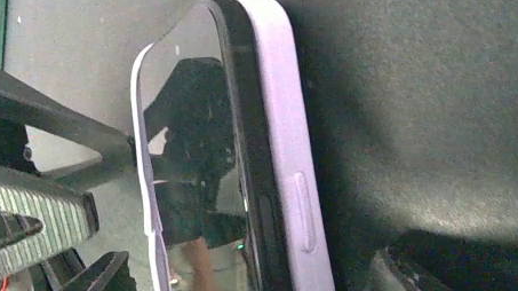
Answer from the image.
> How far should you strafe to line up with the phone at pixel (244, 288) (mm)? Roughly is fine.
left 2 mm
> From the camera, how far is the phone at pixel (244, 288)?
a: 415 mm
b: 95 mm
c: 869 mm
d: 199 mm
b
> Tell me the up/down offset of the phone at pixel (244, 288) relative to the end effector's line of sight in the wrist image. In mm, please. Roughly is fine.
down 2 mm
